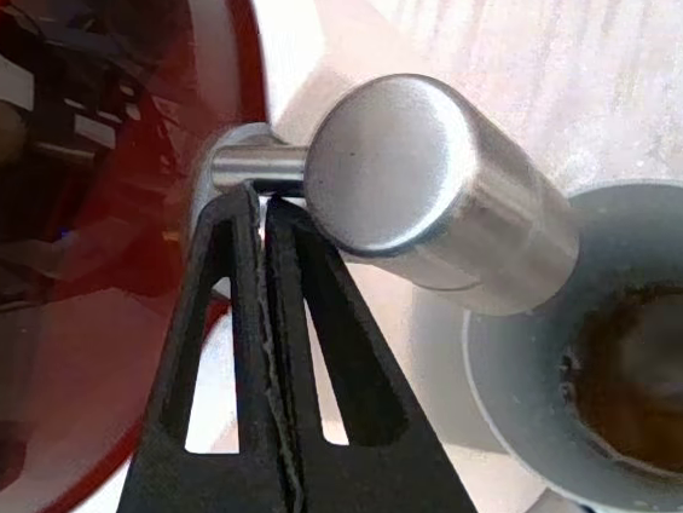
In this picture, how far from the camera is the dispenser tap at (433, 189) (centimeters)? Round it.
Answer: 9 centimeters.
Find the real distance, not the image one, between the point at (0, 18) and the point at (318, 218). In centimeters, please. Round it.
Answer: 7 centimeters.
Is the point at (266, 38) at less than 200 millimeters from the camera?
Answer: Yes.
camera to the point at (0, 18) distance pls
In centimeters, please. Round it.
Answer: 12 centimeters.
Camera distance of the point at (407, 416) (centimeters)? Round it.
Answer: 9 centimeters.
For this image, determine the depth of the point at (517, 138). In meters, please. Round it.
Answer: 0.39 meters.
